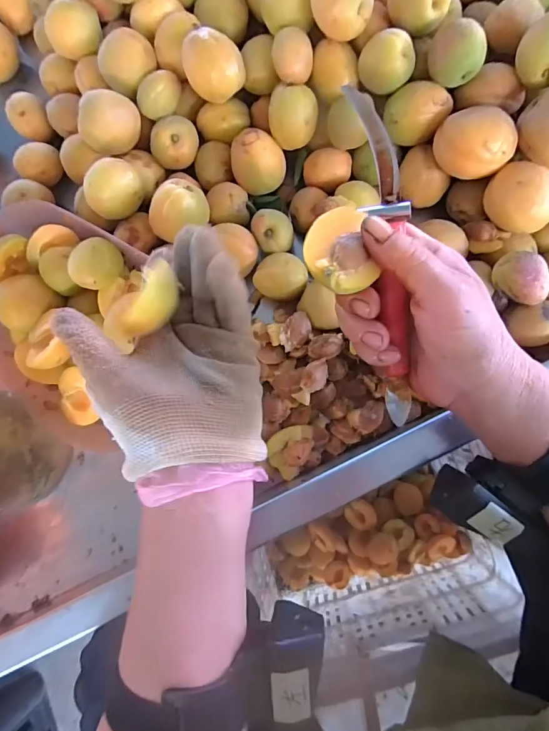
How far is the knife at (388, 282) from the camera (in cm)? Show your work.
Edge pixels: (358, 90), (403, 425)
Physical span across the line of sight ≈ 20.1 cm
Apparent span = √((403 - 358)² + (425 - 90)²) = 338 px
Focal length ≈ 410 px
Depth = focal length · physical span / apparent span = 410 · 20.1 / 338 = 24.4 cm
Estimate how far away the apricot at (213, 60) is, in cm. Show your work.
Edge pixels: (212, 28), (212, 103)
Physical span across the line of sight ≈ 6.2 cm
Apparent span = 103 - 28 = 75 px
Depth = focal length · physical span / apparent span = 410 · 6.2 / 75 = 33.9 cm
